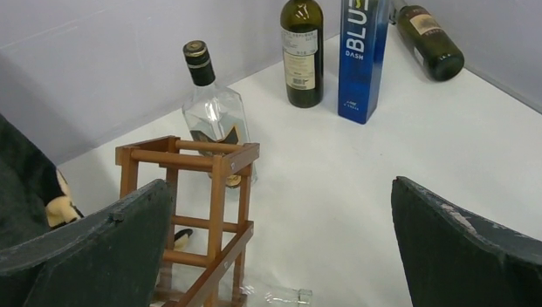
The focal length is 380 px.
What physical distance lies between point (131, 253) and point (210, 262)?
0.954 ft

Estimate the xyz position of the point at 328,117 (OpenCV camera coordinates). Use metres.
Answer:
(0.113, -0.071, 0.730)

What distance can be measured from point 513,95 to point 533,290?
0.845 m

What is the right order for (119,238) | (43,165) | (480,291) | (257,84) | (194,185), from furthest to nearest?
1. (257,84)
2. (194,185)
3. (43,165)
4. (119,238)
5. (480,291)

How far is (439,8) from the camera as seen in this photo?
2.756 feet

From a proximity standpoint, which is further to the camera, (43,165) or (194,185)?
(194,185)

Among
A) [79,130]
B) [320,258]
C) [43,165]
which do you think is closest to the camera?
[43,165]

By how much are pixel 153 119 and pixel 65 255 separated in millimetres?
751

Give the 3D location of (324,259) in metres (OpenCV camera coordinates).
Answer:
(0.078, 0.154, 0.552)

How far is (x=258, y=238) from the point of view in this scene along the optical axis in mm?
584

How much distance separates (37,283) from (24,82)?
66.8 centimetres

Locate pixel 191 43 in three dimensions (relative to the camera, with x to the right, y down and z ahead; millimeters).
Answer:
(-93, -130, 442)

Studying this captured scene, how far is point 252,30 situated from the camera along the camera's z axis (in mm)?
787

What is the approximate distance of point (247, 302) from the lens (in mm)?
520

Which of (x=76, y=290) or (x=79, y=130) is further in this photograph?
(x=79, y=130)

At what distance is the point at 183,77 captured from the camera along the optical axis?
771 mm

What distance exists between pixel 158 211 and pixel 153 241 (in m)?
0.010

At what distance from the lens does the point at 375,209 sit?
1.947 feet

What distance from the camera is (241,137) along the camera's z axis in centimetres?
54.3

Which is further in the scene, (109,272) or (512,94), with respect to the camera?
(512,94)

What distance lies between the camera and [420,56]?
76.3 centimetres

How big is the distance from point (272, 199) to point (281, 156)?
90mm

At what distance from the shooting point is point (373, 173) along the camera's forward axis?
635mm
